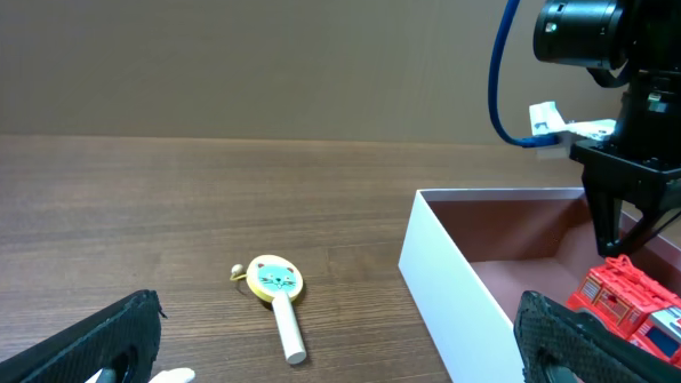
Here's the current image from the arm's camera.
With x increasing rightward in the image, would sorting the list [the red plastic toy truck seen at (640, 310), the cat-faced rattle seen at (274, 279)] by descending x leave it unchanged? Return JSON.
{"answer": "yes"}
In the camera view, does sliding the red plastic toy truck seen at (640, 310) away from the cat-faced rattle seen at (274, 279) mean moving it right or left? Return JSON.
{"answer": "right"}
